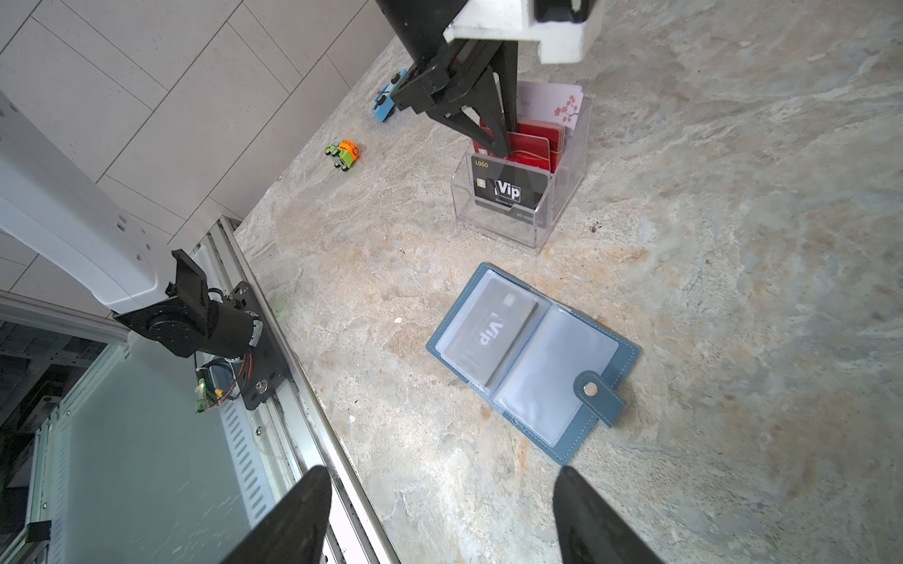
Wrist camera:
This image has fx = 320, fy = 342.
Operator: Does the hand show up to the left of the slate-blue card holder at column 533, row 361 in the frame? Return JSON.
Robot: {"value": true}
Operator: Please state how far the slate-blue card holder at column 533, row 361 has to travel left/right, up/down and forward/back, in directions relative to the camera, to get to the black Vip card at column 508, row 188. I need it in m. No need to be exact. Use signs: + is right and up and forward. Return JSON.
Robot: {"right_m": -0.01, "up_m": 0.15, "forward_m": 0.04}
